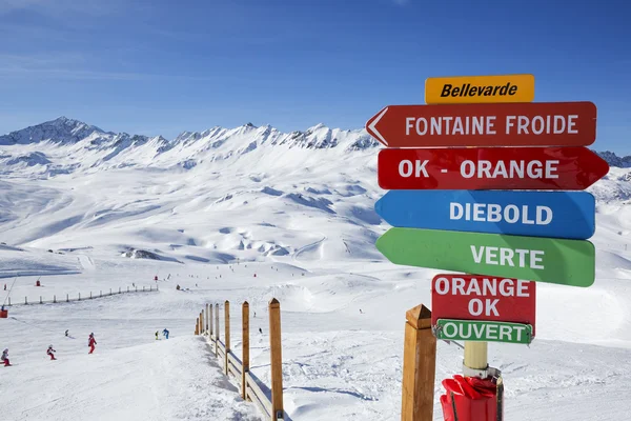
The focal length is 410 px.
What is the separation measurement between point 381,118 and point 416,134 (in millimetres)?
306

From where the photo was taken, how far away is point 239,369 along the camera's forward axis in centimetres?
934

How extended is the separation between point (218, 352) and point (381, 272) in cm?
4637

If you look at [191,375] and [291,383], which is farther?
[191,375]

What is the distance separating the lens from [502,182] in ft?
9.88

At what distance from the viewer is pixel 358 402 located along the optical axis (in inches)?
281

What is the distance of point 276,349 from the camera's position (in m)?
5.96

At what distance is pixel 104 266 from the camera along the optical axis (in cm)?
5059

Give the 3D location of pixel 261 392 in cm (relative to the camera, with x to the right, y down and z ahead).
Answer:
(-93, 312, 709)

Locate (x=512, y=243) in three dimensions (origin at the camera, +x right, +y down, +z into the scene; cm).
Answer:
(140, 23, 292)

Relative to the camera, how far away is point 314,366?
31.5ft

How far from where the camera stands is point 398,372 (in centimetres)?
936

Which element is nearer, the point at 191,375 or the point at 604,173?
the point at 604,173

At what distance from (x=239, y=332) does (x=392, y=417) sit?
18.1 meters

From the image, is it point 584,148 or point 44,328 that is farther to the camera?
point 44,328

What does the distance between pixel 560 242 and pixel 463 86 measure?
1.35 m

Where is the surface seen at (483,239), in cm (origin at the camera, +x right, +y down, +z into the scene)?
(123, 21, 301)

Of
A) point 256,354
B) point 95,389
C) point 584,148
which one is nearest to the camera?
point 584,148

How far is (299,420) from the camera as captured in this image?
20.6 feet

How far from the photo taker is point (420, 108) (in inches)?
127

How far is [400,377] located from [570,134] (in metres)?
7.29

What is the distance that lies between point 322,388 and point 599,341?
56.5ft

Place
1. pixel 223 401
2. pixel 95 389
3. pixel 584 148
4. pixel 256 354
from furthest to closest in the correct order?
pixel 256 354
pixel 95 389
pixel 223 401
pixel 584 148
